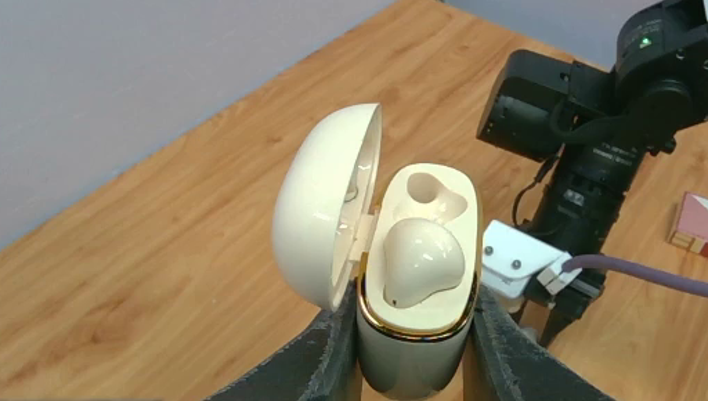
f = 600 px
Seen from the camera, the point at <311, 281> lies at a depth of 10.3cm.
The Euclidean distance from the point at <311, 281> to the point at <179, 332> measures 46.8cm.
The z-distance from the camera to the point at <592, 333> is 51.7cm.
Compared with the point at <700, 85>, the point at <179, 332> is farther from the lens by 20.2cm.
Along the camera's viewing axis, the point at <541, 21> is 89.9cm out.
The camera is separated from the point at <410, 72> by 80.7cm.
